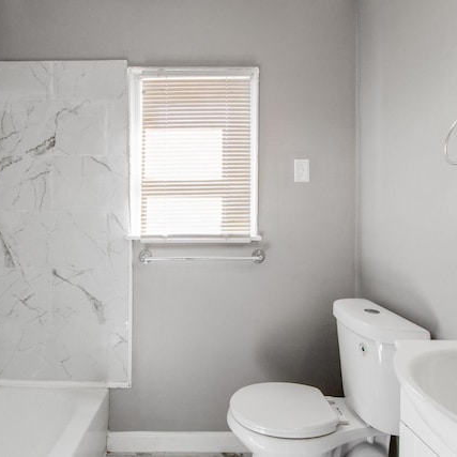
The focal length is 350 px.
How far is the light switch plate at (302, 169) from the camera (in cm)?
175.4
